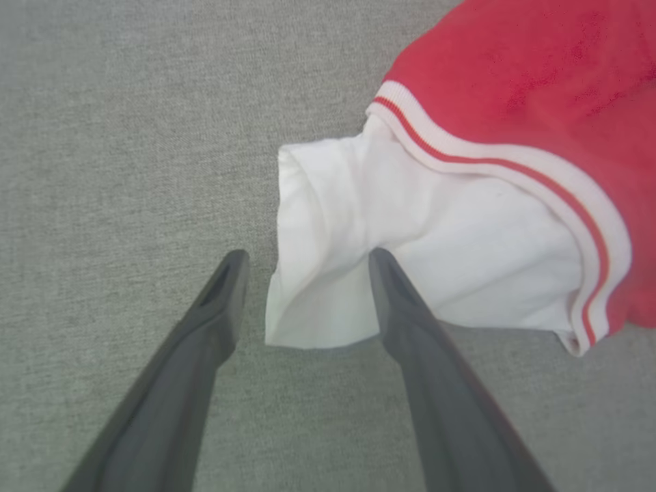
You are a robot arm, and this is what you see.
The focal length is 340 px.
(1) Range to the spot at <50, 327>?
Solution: I'd estimate 5.0 in.
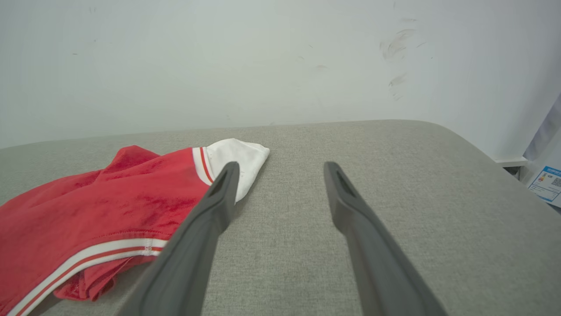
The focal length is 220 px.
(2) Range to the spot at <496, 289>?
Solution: I'd estimate 6.6 in.
